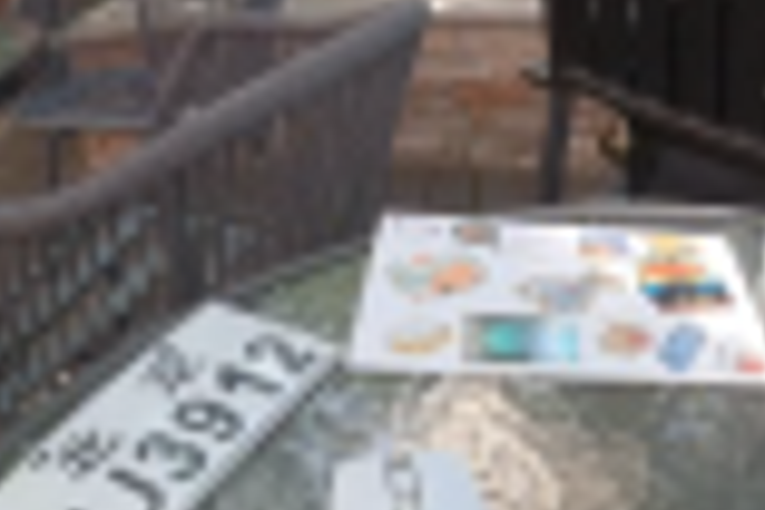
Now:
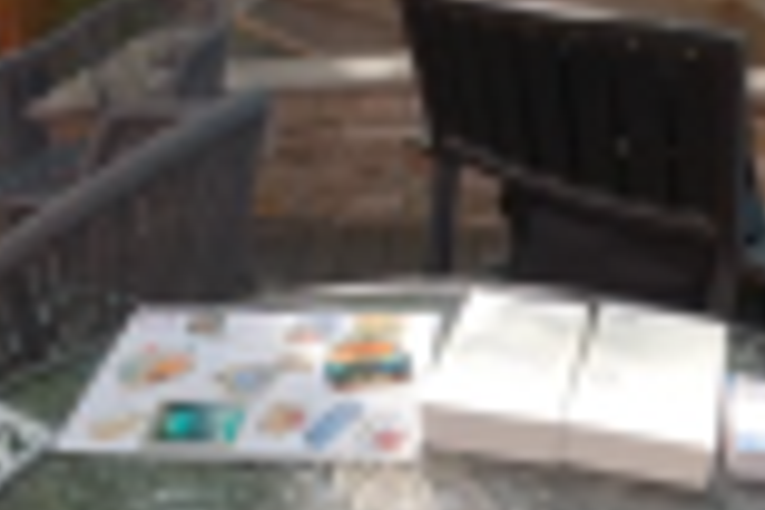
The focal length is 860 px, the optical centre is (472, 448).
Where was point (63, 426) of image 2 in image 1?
[349, 340]
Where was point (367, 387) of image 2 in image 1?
[695, 308]
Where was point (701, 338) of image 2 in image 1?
out of view
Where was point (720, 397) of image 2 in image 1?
out of view
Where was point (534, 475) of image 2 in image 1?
out of view
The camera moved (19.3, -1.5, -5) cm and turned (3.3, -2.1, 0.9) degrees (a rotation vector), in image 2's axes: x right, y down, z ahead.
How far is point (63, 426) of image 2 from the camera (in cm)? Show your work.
Match in image 1: (349, 340)
Lens distortion: too large to triangulate
Depth ≈ 46.6 cm
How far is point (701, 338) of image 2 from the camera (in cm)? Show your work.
Match in image 1: out of view, so can't triangulate
Depth ≈ 48.6 cm
